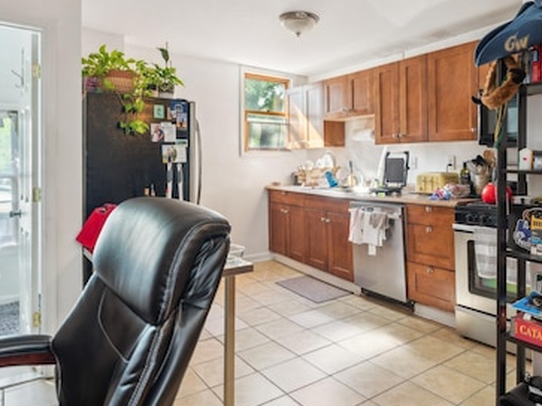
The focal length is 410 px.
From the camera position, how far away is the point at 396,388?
7.84 ft

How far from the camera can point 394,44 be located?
3967mm

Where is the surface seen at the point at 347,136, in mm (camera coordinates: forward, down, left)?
(4971, -840, -960)

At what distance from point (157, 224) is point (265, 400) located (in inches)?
62.4

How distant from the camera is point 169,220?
43.2 inches

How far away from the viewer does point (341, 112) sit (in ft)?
15.0

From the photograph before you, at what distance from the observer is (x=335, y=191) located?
14.2ft

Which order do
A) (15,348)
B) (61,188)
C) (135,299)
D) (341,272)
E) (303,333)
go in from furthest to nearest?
(341,272)
(303,333)
(61,188)
(15,348)
(135,299)

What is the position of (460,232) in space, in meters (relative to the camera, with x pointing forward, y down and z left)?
(2.96, 0.21, -1.40)

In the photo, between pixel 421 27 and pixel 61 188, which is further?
pixel 421 27

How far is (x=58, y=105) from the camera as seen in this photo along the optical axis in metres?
2.47

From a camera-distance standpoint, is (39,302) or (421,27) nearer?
(39,302)

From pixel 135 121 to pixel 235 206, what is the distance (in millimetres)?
2356

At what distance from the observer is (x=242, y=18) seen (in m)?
3.31

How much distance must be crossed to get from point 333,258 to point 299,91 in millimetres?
2202

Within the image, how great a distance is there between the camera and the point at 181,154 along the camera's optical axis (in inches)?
116

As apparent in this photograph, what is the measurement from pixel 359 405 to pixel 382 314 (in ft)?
4.49

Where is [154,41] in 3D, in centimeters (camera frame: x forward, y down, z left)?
(398, -162, 114)

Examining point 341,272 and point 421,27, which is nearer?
point 421,27

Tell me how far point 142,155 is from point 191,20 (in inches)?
53.8

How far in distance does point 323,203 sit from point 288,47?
5.54 ft

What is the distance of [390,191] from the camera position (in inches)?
157

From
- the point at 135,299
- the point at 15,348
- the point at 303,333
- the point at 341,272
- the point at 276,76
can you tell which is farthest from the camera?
the point at 276,76
